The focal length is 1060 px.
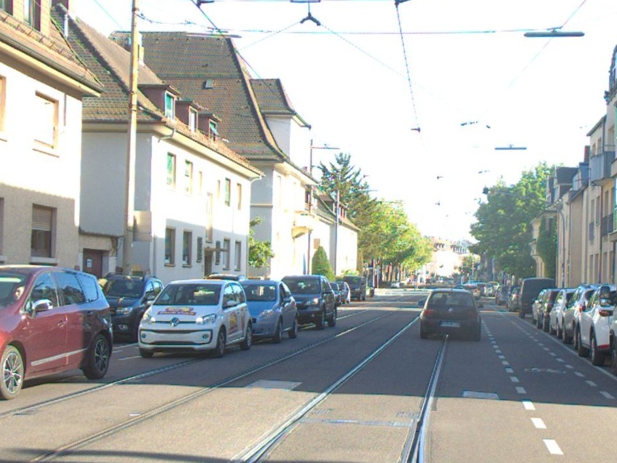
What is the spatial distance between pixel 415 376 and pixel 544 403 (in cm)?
339

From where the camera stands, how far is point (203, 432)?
10.5m

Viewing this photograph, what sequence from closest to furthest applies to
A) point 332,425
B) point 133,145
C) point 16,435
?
point 16,435 → point 332,425 → point 133,145

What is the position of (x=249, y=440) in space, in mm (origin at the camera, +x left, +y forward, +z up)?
(564, 10127, -1911)

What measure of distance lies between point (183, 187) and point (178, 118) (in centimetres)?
547

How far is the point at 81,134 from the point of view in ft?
107

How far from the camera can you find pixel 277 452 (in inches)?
378

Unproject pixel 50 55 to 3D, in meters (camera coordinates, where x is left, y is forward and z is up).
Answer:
(7.01, 29.39, 4.56)

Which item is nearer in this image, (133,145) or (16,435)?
(16,435)

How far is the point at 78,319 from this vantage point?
15.0 metres

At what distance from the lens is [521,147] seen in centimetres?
5485

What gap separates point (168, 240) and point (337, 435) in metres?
33.0

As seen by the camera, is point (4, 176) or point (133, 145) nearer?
point (4, 176)

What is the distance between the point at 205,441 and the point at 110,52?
3877cm

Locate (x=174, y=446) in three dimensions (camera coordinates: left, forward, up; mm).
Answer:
(1218, 9618, -1861)

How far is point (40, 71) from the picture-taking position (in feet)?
96.2

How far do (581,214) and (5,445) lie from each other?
5756cm

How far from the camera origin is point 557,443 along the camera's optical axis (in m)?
10.4

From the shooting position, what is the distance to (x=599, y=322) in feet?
71.7

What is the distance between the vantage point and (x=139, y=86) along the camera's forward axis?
148 ft

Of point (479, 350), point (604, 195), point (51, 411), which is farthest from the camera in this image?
point (604, 195)

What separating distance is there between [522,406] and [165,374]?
5983 millimetres

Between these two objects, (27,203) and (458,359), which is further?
(27,203)
